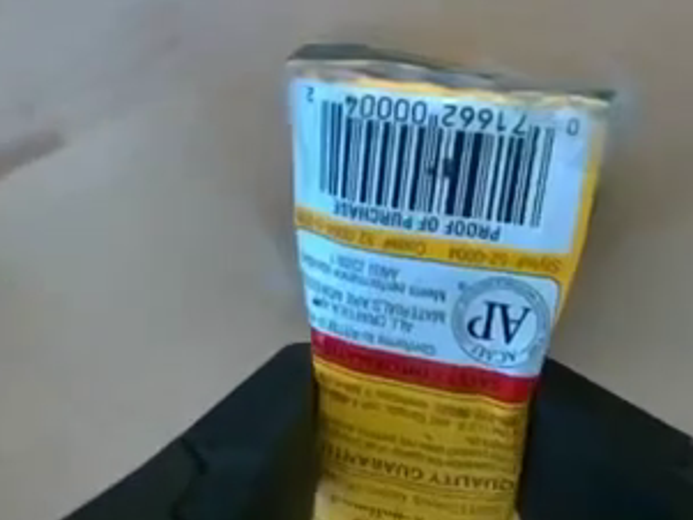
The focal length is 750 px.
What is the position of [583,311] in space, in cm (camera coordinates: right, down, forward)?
(3.5, 0.8, 11.1)

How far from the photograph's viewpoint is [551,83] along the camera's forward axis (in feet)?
0.315

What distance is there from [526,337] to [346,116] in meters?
0.032

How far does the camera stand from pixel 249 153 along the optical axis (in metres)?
0.105

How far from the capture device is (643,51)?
93 mm

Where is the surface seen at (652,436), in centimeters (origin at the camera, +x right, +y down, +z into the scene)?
(3.0, 1.7, 7.4)

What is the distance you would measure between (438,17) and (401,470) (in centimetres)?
5.7

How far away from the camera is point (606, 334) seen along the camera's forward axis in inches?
4.44

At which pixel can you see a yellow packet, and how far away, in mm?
(433, 256), 83 mm

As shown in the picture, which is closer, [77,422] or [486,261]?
[486,261]

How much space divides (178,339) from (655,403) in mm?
77

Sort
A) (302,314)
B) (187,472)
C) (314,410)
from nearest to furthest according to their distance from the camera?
(187,472), (314,410), (302,314)

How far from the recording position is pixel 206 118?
4.07 inches

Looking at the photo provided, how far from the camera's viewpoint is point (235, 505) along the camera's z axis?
0.062m

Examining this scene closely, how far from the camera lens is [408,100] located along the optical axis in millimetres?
77

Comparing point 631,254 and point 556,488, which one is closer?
point 556,488

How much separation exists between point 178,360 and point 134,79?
0.155ft

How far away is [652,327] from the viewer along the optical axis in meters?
0.112
